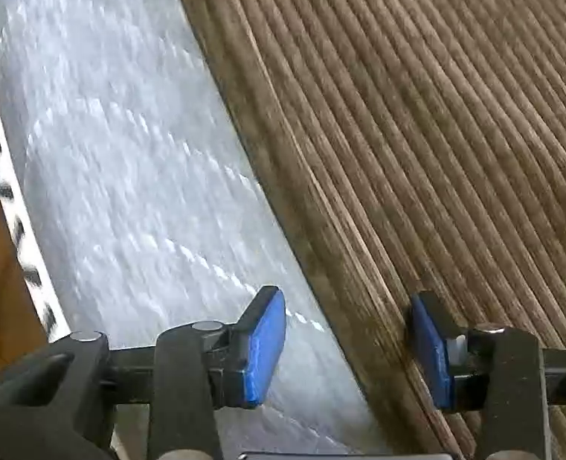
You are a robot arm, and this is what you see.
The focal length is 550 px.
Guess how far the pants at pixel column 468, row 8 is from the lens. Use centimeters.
Approximately 19.6 cm
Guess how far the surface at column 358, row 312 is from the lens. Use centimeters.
Approximately 17.6 cm
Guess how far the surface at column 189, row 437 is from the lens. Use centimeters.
Approximately 6.8 cm
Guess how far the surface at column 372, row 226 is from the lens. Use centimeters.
Approximately 18.0 cm
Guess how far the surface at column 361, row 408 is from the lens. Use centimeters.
Approximately 17.4 cm
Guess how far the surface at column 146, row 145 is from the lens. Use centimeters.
Approximately 19.5 cm
